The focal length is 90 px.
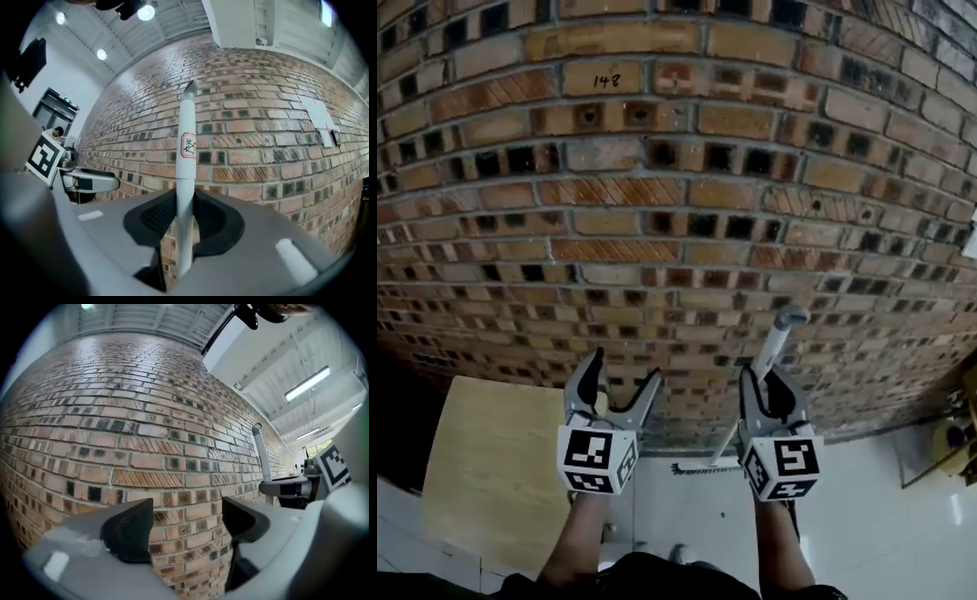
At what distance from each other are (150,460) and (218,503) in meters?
0.331

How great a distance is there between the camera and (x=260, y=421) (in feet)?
3.630

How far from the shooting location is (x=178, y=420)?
1.283 ft

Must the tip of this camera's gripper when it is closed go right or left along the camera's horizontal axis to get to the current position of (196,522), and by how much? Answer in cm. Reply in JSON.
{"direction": "right", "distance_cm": 2.8}

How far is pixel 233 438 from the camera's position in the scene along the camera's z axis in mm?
543

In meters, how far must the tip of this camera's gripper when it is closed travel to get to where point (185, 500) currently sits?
0.213

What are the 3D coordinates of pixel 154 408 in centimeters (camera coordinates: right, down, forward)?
(-14.8, -21.0, 35.7)

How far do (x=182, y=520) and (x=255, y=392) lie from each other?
2.343 meters

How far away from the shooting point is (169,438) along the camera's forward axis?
34.2 centimetres

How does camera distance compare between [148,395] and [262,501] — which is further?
[262,501]

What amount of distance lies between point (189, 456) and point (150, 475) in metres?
0.168

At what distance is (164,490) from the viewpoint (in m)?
0.273

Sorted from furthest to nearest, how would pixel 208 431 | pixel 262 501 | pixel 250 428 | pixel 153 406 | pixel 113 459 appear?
pixel 250 428
pixel 262 501
pixel 208 431
pixel 153 406
pixel 113 459

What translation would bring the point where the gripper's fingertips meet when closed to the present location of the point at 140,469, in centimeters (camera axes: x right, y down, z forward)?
(-16.2, -0.6, 15.1)

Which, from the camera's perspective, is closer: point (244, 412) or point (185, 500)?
point (185, 500)

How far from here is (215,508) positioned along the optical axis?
1.072 ft

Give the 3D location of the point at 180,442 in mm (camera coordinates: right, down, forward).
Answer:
(-27, -49, 359)

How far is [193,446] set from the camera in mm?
379

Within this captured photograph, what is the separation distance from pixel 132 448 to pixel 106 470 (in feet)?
0.360

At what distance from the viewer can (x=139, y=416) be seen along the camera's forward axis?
1.028 ft

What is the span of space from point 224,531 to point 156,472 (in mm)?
404

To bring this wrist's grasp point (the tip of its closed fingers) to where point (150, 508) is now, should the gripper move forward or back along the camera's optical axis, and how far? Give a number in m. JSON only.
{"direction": "back", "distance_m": 0.035}

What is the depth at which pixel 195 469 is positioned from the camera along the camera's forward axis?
1.134 feet

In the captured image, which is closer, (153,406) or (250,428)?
(153,406)

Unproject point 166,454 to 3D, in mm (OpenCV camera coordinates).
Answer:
(-75, 1, 317)

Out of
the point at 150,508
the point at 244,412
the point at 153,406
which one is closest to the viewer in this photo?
the point at 150,508

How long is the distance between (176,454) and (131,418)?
23.1 cm
